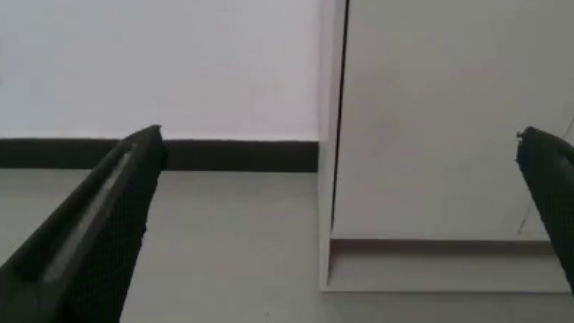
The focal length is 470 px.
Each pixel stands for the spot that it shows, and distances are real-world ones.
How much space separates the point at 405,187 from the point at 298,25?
0.310m

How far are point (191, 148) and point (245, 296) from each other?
291 millimetres

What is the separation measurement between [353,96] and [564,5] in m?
0.208

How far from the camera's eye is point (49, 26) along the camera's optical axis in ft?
2.368

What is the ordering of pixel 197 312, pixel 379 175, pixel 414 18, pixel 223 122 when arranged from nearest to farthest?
pixel 414 18
pixel 379 175
pixel 197 312
pixel 223 122

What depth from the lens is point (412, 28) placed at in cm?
42.3

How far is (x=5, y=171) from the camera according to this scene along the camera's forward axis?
34.74 inches

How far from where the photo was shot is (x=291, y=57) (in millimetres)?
745

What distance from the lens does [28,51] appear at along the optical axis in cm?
74.8

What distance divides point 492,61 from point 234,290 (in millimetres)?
486

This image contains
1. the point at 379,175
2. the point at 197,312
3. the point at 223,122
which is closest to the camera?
the point at 379,175

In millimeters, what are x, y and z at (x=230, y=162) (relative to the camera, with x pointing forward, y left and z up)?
(869, 106, -2)

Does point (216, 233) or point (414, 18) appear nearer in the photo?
point (414, 18)

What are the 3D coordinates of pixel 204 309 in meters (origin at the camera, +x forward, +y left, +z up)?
(0.691, 0.123, -0.217)

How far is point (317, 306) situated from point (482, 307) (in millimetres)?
251

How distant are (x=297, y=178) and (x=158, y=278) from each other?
0.298 metres

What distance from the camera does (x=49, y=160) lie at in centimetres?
86.8

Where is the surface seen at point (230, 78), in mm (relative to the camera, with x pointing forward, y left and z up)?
(772, 94, 136)

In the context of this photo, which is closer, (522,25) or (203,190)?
(522,25)

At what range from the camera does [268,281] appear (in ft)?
2.368

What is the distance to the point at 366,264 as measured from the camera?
2.373 ft

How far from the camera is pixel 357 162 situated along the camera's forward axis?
53.1 centimetres

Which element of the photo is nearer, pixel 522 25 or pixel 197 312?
pixel 522 25
